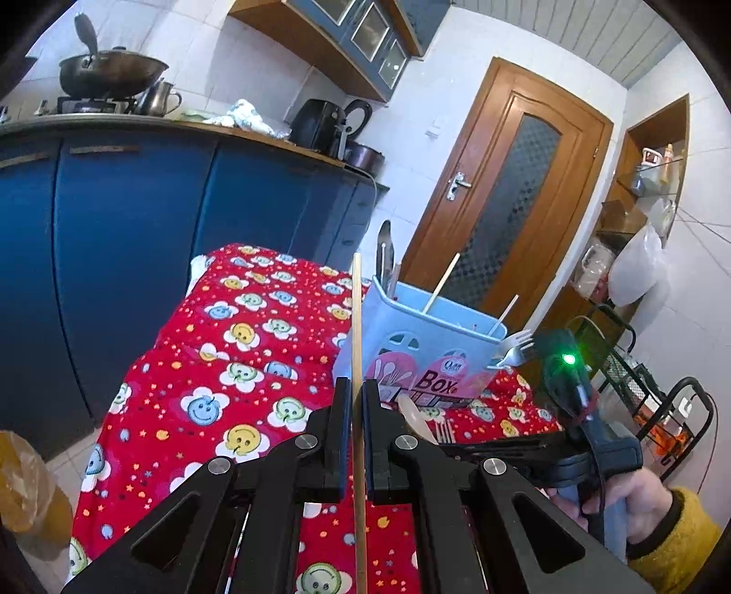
(1) Kindly provide the distance between the surface at (x=373, y=102) and the surface at (x=513, y=237). Use metres. Return JSON.
Solution: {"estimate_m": 1.21}
(2) In this image, which is closer: the surface at (x=383, y=169) or the surface at (x=313, y=160)? Return JSON.
Solution: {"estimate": "surface at (x=313, y=160)"}
(3) I want to know how far the surface at (x=347, y=175) is from the camera. Use metres. Return JSON.
Solution: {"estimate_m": 1.13}
(4) What's the range from the camera to the surface at (x=417, y=151)? Use metres. Return JSON.
Solution: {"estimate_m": 1.46}
